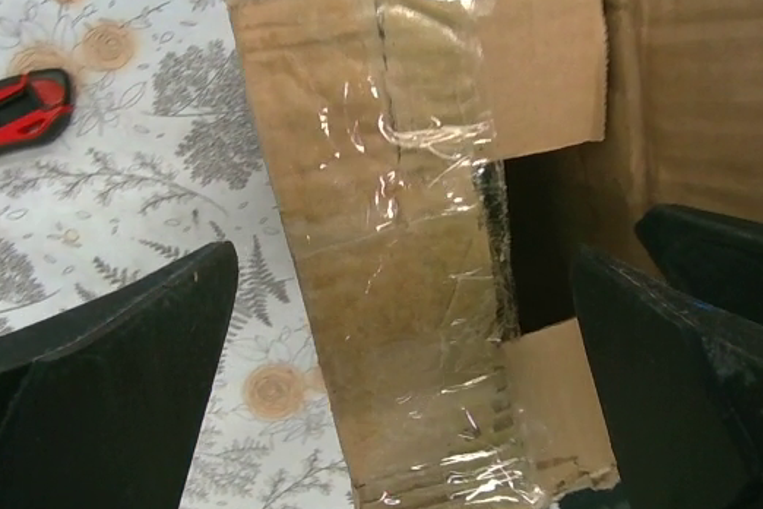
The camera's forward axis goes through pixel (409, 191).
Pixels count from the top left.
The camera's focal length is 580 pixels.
### Assuming camera axes x right, y down, z forward, what's the position vector of the black-and-red cutter with respect to the gripper fingertips, in centimeters?
-21.5, -6.2, 16.8

